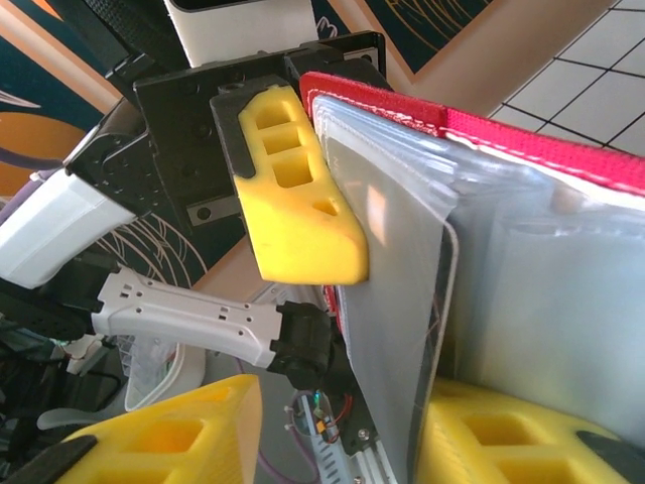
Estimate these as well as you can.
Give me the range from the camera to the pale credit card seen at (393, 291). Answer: ~3.3 in
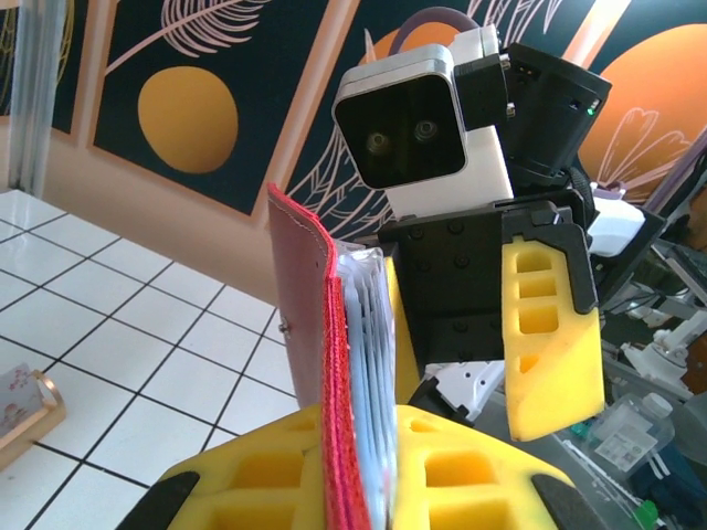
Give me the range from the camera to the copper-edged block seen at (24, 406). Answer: ~16.9 in
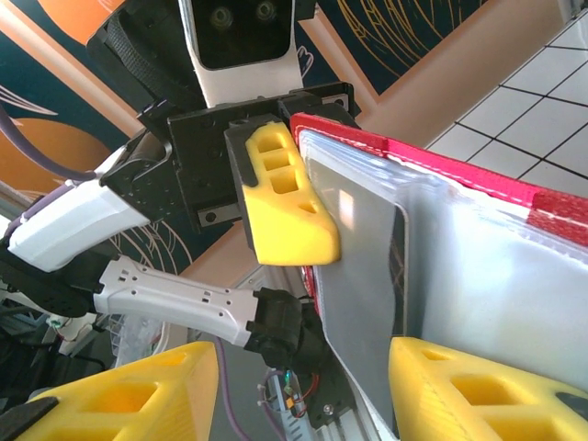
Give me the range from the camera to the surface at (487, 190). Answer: ~2.6 in
